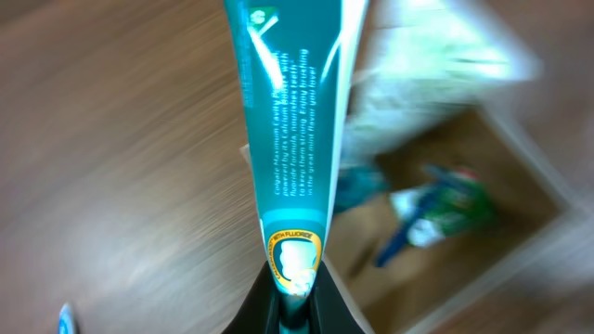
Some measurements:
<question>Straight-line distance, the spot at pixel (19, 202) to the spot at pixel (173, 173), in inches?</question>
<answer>Approximately 7.2 inches.</answer>
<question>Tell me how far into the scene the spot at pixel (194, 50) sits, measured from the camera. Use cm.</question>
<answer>Approximately 37.4 centimetres.</answer>
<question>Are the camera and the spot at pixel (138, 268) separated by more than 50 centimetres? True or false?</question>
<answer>False.</answer>
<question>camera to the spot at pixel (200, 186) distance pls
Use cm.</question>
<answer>Approximately 34.1 centimetres.</answer>
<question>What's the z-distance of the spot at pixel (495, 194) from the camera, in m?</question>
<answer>Approximately 0.326 metres.</answer>
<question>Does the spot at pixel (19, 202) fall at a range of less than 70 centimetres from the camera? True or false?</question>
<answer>True.</answer>
